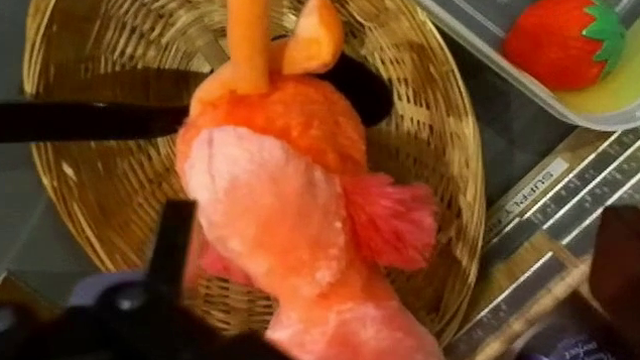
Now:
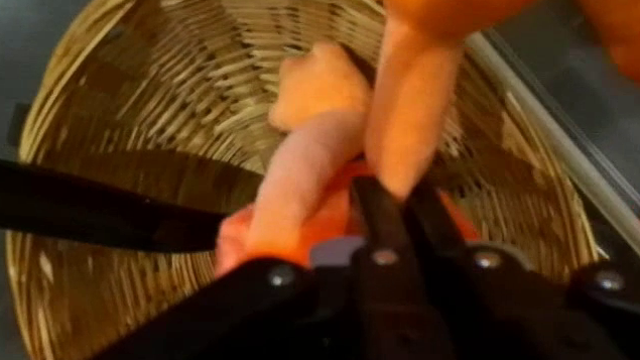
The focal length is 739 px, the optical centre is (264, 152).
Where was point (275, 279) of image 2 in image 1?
on the gripper
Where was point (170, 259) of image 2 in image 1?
[158, 149]
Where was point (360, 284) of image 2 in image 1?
on the gripper
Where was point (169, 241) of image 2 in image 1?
[159, 128]
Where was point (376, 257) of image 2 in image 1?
on the gripper
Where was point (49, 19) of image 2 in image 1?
out of view
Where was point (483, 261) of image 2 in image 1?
on the gripper
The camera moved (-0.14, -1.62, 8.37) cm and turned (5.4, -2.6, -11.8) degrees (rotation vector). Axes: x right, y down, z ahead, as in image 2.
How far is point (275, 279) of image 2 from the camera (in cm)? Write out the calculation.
Same point in image 1: it moves with the camera, so can't triangulate
Depth ≈ 11.8 cm
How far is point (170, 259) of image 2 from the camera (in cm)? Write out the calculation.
Same point in image 1: (158, 149)
Lens distortion: small
Corrected for the turn = (158, 149) rotated by (-5.4, 2.6, 11.8) degrees = (187, 200)
Shift in y = 200 − 259 = -59 px
Pixels from centre = 200 − 152 = 48 px
Depth = (focal length × move down − pixels from centre × move ahead) / shift = (739 × (-1.62) − 48 × 8.37) / (-59) = (-1197.18 − 401.76) / (-59) = -1598.94 / (-59) = 27.1 cm
